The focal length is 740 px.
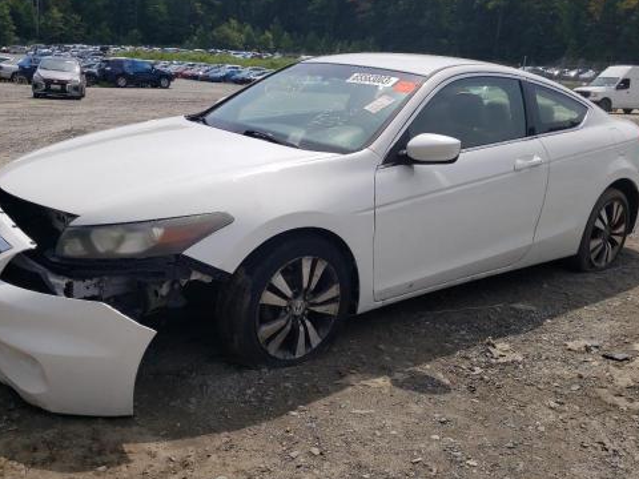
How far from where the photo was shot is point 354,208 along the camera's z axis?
3772 millimetres

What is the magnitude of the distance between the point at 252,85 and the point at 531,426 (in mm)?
2994

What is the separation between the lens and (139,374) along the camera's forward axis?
3.61 metres

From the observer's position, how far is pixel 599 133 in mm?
5375

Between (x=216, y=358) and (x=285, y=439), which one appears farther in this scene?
(x=216, y=358)

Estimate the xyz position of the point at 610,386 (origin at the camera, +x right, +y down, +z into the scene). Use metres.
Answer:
(1.52, 0.77, 3.89)

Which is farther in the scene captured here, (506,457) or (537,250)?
(537,250)

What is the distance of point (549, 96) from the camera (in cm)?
514

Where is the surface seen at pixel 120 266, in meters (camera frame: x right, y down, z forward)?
(-0.86, 0.12, 3.17)

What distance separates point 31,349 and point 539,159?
3290 millimetres

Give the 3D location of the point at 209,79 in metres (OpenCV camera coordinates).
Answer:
(-8.41, -12.28, 56.51)

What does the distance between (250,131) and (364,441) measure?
1.96 meters

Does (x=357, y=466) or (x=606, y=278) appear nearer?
(x=357, y=466)

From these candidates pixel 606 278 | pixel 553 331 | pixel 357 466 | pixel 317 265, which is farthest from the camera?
pixel 606 278

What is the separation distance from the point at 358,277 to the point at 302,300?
36cm

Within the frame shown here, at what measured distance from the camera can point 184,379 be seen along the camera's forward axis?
11.8 feet

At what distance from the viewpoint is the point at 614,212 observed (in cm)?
561

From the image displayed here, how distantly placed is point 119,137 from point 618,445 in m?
3.12

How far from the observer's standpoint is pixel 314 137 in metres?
4.08

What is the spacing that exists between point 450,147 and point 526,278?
6.39 feet

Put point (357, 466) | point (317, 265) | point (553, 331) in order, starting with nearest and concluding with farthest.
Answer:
point (357, 466), point (317, 265), point (553, 331)

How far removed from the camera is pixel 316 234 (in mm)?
3672

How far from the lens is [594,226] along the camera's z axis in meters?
5.48
